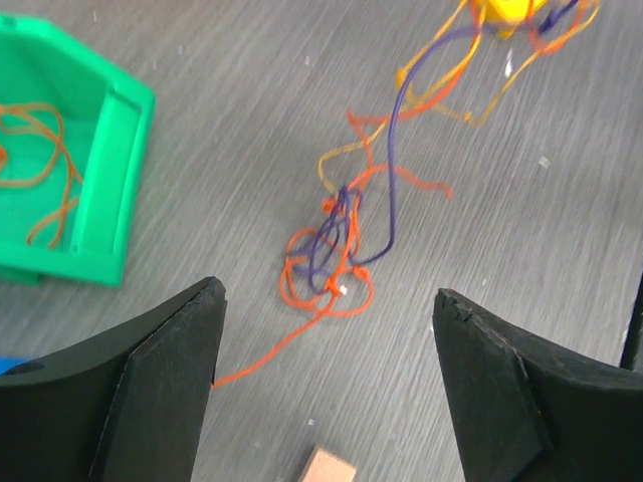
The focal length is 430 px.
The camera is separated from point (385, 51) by 33.5 cm.
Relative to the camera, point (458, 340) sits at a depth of 11.7 cm.
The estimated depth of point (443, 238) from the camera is 29.5 cm.
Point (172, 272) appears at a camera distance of 26.7 cm.
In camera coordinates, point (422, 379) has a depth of 26.6 cm.
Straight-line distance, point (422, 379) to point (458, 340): 16.2 cm.
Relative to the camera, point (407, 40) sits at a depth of 34.0 cm.
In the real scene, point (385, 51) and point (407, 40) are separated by 2.3 cm, point to point.
